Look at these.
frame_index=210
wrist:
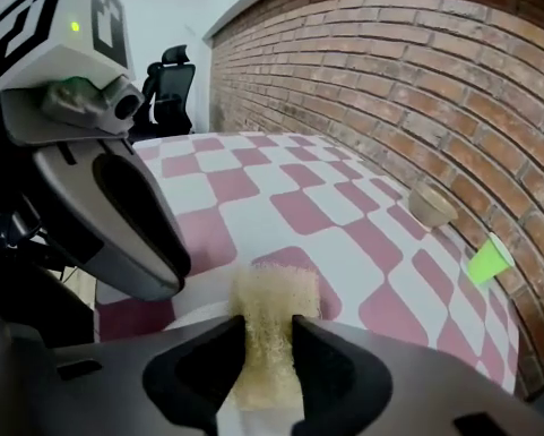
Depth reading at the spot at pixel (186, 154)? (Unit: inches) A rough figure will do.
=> That's 13 in.
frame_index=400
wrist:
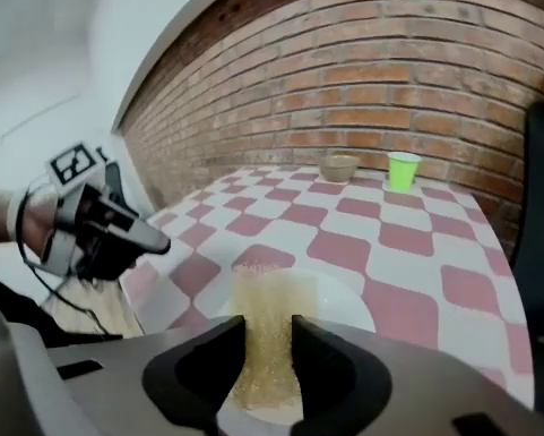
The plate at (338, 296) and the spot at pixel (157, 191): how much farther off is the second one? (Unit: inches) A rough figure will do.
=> Close to 65 in.
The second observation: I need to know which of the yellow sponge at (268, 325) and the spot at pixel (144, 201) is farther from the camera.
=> The spot at pixel (144, 201) is further.
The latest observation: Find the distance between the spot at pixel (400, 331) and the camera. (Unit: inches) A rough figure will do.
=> Estimated at 5 in.
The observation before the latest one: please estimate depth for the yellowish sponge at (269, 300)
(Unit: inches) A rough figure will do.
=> Looks like 4 in.
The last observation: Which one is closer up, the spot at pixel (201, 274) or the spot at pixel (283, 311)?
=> Going with the spot at pixel (283, 311).
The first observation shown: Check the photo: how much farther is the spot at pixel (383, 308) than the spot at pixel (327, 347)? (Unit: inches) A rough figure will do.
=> About 3 in.
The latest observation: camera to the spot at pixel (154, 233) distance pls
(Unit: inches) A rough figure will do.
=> That's 8 in.
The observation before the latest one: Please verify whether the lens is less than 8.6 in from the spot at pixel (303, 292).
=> Yes.
